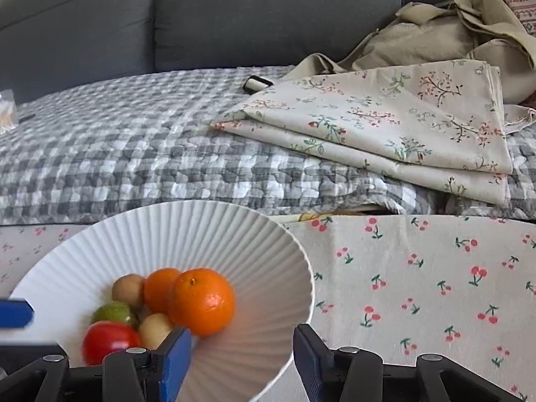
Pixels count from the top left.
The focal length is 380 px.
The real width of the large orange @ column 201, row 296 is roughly 39 mm.
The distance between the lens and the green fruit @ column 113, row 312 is 233 mm.
